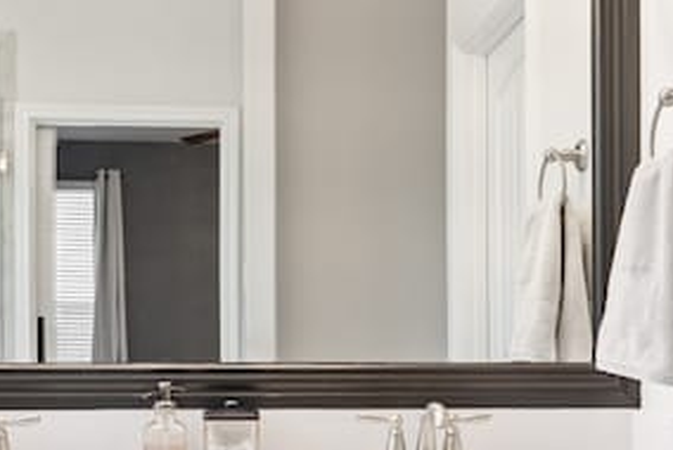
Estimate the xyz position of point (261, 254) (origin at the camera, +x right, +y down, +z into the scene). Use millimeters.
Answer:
(-131, 53, 1836)

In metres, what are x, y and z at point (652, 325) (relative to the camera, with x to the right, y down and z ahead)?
(0.46, 0.15, 1.57)

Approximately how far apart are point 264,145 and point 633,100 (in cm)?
66

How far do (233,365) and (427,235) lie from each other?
41 centimetres

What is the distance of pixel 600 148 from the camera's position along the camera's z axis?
75.4 inches

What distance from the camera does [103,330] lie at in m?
1.78

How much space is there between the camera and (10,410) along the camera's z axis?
68.3 inches

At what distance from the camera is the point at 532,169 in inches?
75.2

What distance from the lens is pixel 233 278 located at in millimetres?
1819

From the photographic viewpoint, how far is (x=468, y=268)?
1873mm

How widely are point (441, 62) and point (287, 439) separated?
2.35ft

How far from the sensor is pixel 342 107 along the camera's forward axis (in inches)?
74.1

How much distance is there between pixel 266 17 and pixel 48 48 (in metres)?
0.38

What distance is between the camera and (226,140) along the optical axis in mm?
1845

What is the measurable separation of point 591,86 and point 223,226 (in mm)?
699

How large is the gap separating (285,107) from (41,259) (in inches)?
19.7

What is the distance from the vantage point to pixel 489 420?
184 centimetres

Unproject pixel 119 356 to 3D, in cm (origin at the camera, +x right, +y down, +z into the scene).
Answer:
(-37, 23, 178)
